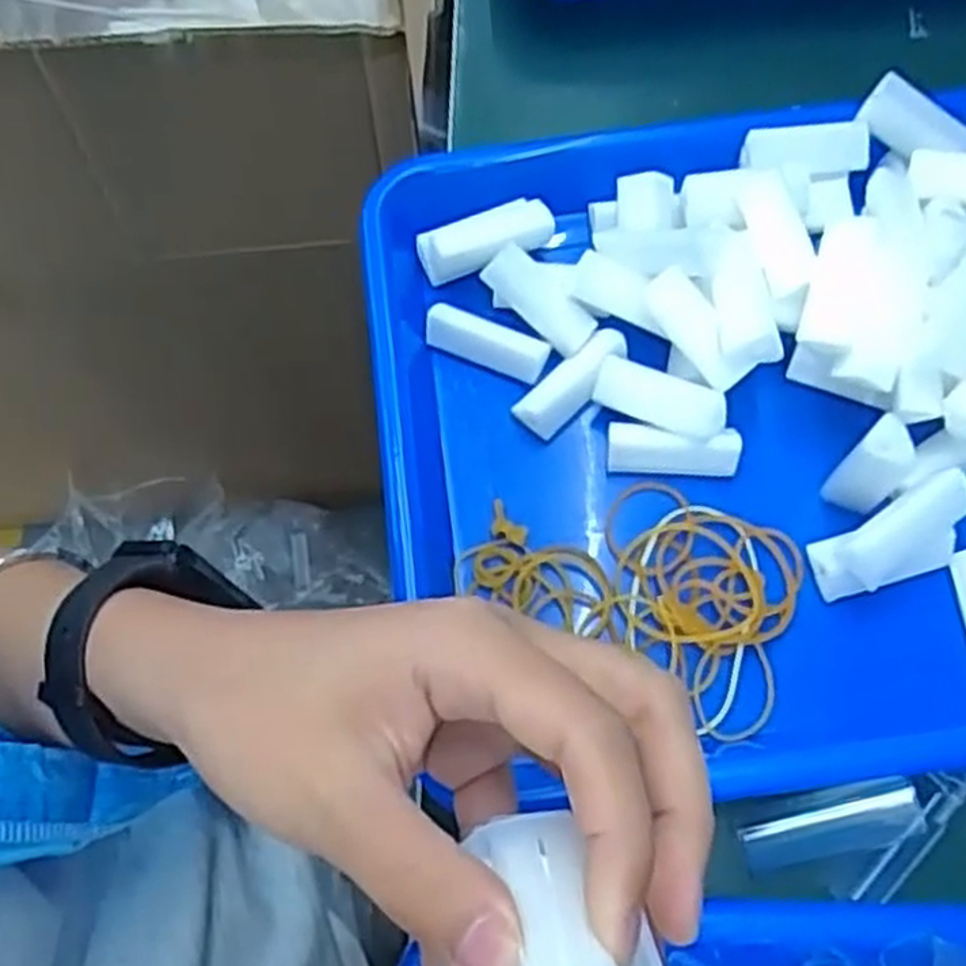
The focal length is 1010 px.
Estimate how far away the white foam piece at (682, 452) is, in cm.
35.7
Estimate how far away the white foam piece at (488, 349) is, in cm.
37.7
